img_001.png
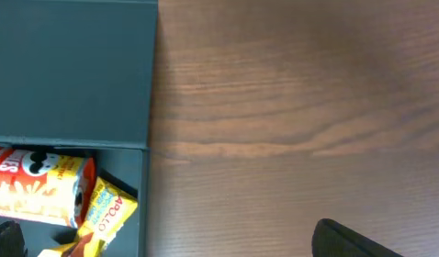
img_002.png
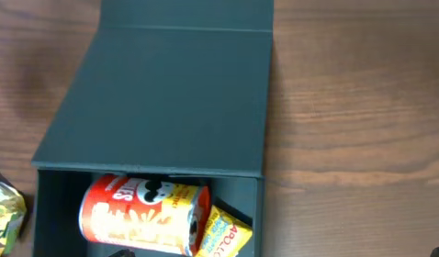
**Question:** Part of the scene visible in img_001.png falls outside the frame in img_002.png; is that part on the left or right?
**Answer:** right

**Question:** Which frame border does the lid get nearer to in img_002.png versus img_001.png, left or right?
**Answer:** right

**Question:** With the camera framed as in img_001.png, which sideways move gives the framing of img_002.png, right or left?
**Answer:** left

